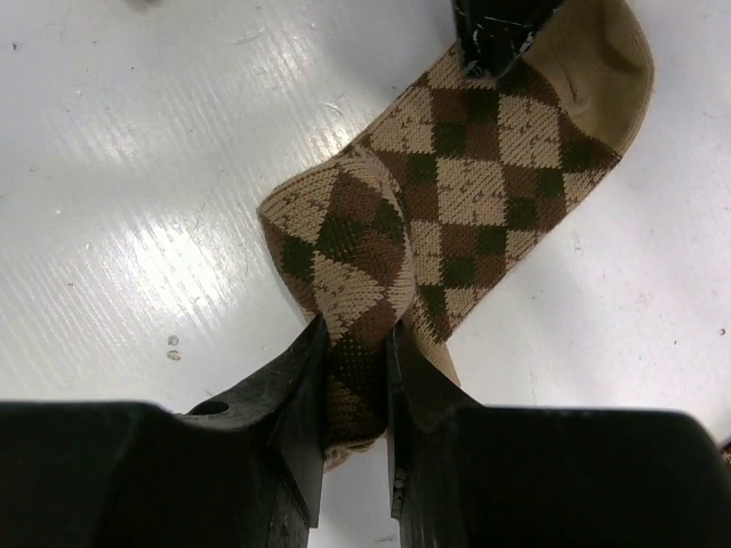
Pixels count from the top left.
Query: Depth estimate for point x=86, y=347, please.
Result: Looks like 6.2 inches.
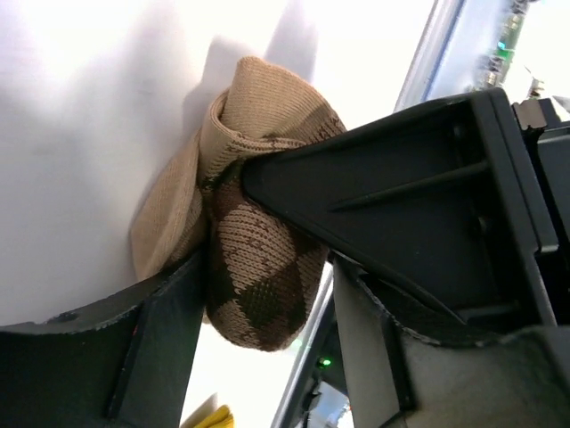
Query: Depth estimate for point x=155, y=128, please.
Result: Looks like 4.4 inches.
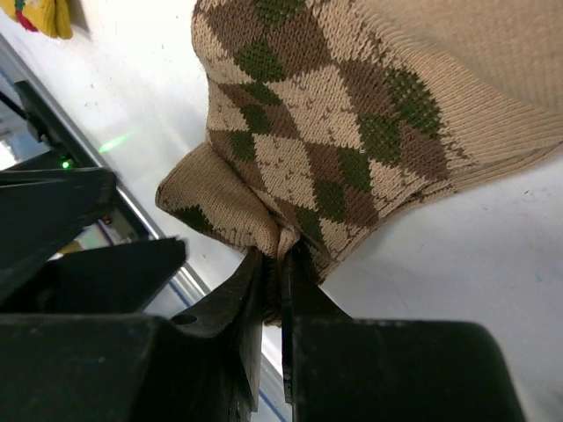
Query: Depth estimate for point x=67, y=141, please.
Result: Looks like 12.7 inches.
